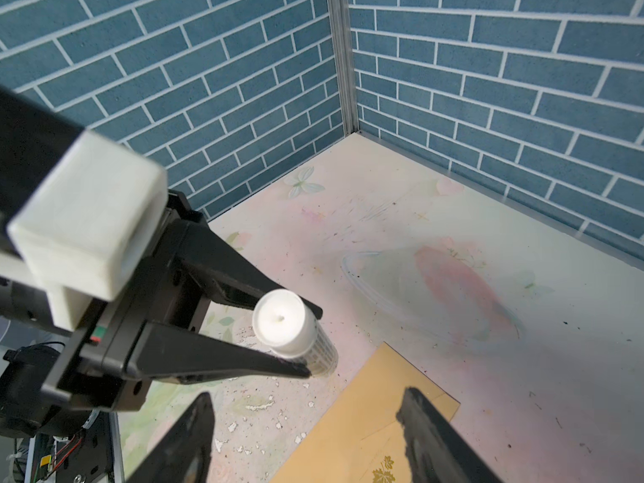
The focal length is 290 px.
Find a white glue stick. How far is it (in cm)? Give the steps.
Position in the image: (286, 327)
Edges: (273, 352), (316, 318)
Span in pixels = sqrt((316 - 273)**2 + (352 - 318)**2) = 55 px
Actual span ~ 2.2 cm
Depth = focal length * actual span / span in pixels = 290 * 2.2 / 55 = 11.6 cm
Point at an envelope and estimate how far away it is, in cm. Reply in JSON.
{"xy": [346, 448], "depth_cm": 33.9}
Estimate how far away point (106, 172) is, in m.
0.067
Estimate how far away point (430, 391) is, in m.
0.358
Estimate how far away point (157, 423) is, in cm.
40.8
